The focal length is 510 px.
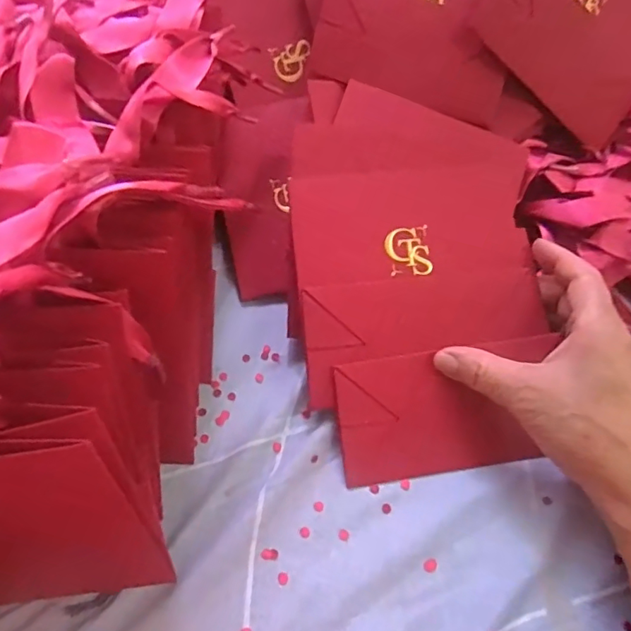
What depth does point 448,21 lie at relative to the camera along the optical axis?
371 mm

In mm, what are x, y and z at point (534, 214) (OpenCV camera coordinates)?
(153, -71, 356)

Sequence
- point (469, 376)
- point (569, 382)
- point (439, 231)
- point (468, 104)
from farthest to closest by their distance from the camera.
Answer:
point (468, 104)
point (439, 231)
point (469, 376)
point (569, 382)

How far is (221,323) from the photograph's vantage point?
13.22 inches

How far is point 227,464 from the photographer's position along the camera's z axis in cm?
28.8

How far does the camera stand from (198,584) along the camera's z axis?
256mm

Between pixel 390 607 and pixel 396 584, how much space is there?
1.1 cm

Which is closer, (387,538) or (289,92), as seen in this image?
(387,538)

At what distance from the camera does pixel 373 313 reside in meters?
0.299

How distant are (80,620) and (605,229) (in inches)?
15.22

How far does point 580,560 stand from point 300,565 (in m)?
0.148

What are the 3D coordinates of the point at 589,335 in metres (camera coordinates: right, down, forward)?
(0.141, 0.010, 0.264)

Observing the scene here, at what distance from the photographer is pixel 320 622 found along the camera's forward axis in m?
0.254

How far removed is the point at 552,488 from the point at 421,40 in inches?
12.27

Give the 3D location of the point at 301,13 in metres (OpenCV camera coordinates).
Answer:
(-0.010, -0.226, 0.384)

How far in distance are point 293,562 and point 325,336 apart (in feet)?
0.396

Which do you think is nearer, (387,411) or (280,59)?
(387,411)

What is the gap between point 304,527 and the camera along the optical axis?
0.907ft

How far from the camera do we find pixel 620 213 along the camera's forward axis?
343mm

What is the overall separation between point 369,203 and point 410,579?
213mm

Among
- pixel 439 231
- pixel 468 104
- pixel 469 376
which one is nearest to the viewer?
pixel 469 376

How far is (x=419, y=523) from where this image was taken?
28.1cm
